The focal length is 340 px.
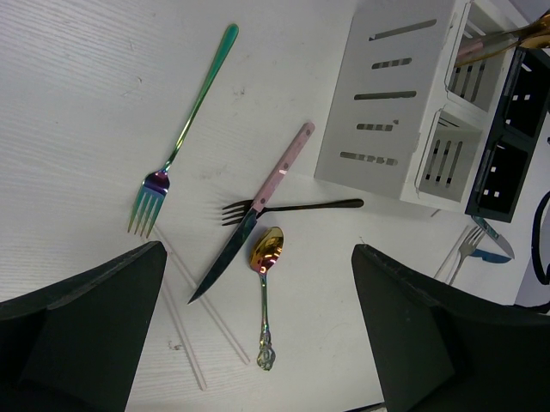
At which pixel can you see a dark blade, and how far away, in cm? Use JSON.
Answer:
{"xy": [257, 207], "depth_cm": 36.1}

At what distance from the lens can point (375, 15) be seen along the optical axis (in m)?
0.345

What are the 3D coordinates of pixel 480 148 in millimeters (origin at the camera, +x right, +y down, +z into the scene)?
(210, -64, 335)

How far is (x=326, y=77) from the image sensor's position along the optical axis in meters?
0.376

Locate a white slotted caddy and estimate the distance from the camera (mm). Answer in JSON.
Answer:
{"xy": [387, 103], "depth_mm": 319}

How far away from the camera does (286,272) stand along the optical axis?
0.413m

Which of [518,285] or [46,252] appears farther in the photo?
[518,285]

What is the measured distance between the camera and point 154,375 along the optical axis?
35.5 centimetres

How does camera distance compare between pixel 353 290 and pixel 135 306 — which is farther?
pixel 353 290

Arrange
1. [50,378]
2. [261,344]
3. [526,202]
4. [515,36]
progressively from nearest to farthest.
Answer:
1. [50,378]
2. [515,36]
3. [261,344]
4. [526,202]

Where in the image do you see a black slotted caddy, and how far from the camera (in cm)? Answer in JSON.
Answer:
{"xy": [516, 130], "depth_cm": 36.0}

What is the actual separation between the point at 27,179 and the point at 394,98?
320mm

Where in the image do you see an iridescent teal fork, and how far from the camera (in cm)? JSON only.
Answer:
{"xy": [186, 130], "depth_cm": 30.9}

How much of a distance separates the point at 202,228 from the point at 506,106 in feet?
1.099

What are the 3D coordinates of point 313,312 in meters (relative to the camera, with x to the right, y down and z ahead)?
(0.056, 0.138, 0.454)

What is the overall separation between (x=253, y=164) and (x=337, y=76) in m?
0.143

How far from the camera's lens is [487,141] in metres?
0.339

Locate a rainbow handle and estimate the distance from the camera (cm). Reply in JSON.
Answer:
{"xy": [265, 307], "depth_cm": 40.7}

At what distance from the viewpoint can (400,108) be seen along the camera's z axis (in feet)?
1.002

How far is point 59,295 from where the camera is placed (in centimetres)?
8.5

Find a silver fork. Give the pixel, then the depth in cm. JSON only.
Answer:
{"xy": [463, 248], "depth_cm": 61.3}

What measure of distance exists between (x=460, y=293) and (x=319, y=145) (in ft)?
1.055

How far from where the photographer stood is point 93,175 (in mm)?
282
